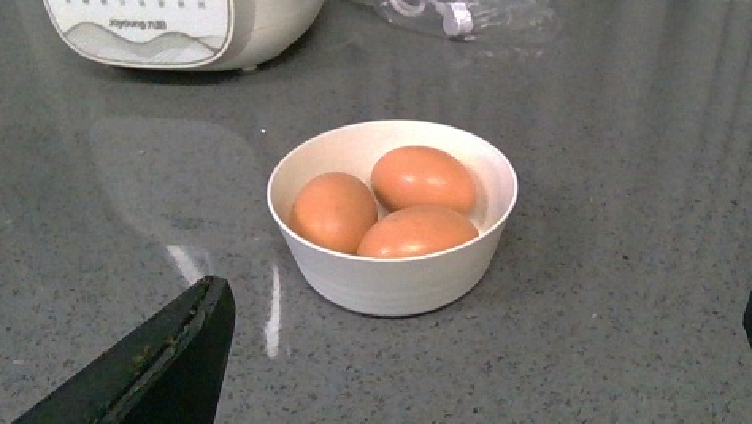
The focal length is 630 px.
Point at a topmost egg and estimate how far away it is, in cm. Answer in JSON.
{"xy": [416, 175], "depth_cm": 32.6}
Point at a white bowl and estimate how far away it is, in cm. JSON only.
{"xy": [367, 286], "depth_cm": 26.9}
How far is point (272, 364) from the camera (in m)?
0.266
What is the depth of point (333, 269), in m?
0.267
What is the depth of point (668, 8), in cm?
67.5
